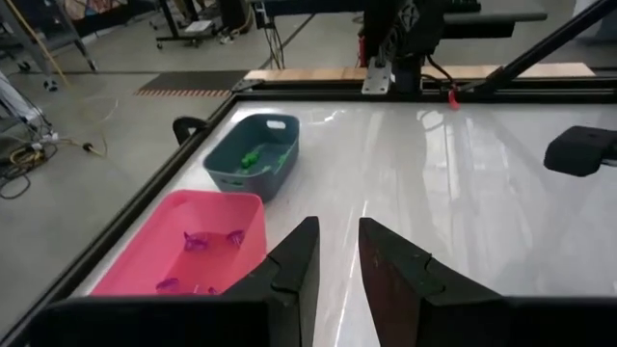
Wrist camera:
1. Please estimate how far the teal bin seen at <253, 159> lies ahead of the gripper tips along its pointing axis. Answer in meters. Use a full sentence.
For the fingertips to be even with the teal bin seen at <253, 159>, the arm must advance 0.387m.
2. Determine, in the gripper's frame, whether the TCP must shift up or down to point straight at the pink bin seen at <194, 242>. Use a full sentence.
In the end effector's frame, pointing straight at the pink bin seen at <194, 242> requires the gripper to move down.
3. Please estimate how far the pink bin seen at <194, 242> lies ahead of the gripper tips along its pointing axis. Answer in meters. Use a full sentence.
For the fingertips to be even with the pink bin seen at <194, 242>, the arm must advance 0.240m.
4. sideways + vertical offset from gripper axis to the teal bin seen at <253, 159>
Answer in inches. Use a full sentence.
To line the gripper up with the teal bin seen at <253, 159> in its own frame, it should move 4.2in left and 3.6in down.
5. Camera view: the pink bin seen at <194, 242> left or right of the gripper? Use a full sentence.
To grasp the pink bin seen at <194, 242>, the jaws have to slide left.
